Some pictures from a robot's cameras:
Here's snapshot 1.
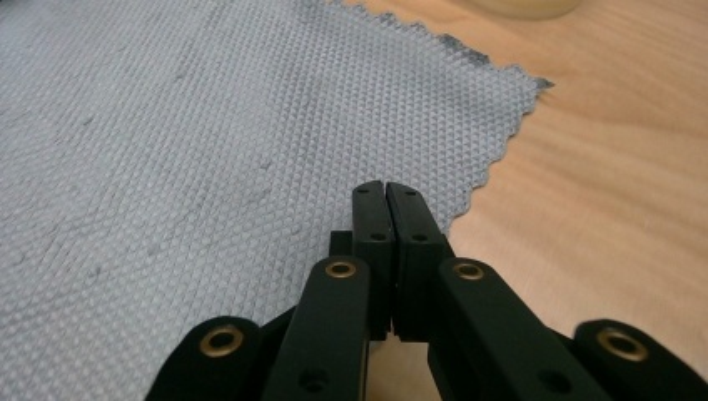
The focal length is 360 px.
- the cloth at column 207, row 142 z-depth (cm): 12.9
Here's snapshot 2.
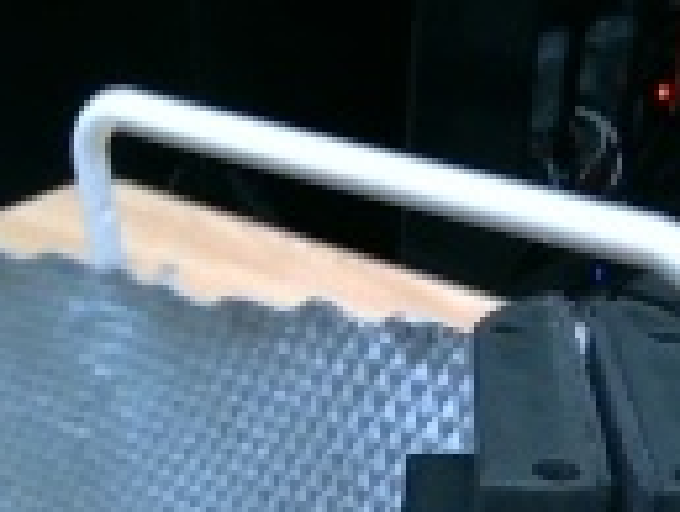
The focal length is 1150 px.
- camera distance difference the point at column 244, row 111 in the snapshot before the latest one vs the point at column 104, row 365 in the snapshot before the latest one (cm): 3.9
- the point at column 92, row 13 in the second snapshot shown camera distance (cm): 148.4
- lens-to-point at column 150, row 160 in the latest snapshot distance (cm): 158.7
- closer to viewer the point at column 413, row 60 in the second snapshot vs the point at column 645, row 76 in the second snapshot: point at column 413, row 60 in the second snapshot
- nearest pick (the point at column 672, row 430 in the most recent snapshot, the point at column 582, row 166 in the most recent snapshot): point at column 672, row 430 in the most recent snapshot
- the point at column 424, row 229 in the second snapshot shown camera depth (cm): 171.0
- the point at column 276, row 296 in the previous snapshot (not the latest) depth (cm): 8.9
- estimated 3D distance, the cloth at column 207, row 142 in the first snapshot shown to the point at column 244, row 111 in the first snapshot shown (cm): 1.8
